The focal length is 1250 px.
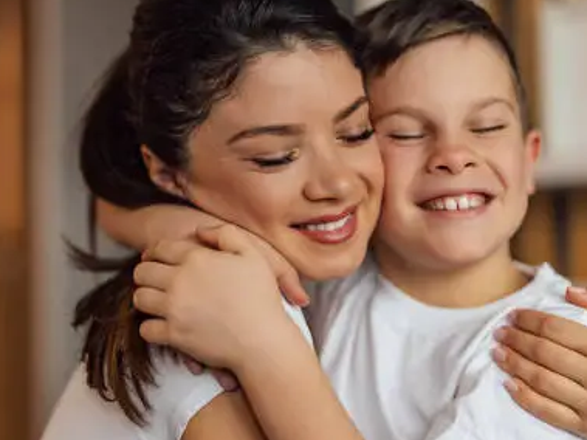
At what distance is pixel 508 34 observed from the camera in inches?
113

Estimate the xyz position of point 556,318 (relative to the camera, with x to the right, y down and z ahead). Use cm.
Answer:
(24, 9, 116)

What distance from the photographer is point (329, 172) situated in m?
1.14

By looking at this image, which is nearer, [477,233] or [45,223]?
[477,233]

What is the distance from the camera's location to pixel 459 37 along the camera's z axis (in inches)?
49.7

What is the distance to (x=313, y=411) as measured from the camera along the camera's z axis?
1031mm

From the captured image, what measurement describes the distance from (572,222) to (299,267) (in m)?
1.68

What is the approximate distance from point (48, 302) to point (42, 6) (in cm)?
82

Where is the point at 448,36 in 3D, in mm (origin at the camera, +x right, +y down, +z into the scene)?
(155, -183, 1261)

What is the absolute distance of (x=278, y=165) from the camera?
1140mm

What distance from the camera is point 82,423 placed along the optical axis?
120 centimetres

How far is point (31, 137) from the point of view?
354 cm

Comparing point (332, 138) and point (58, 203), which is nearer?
point (332, 138)

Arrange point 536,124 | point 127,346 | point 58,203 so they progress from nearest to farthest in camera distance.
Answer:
point 127,346
point 536,124
point 58,203

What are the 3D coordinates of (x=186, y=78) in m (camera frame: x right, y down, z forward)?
(-0.10, -0.13, 1.15)

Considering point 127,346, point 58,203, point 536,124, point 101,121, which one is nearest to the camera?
point 127,346

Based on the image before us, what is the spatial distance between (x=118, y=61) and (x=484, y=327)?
51 centimetres

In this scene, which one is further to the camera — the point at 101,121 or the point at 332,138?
the point at 101,121

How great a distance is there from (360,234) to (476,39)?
0.81ft

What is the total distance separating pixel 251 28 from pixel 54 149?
2.39 metres

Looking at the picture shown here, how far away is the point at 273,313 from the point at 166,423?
0.50ft

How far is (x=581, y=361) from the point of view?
3.75ft

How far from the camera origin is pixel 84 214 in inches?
135
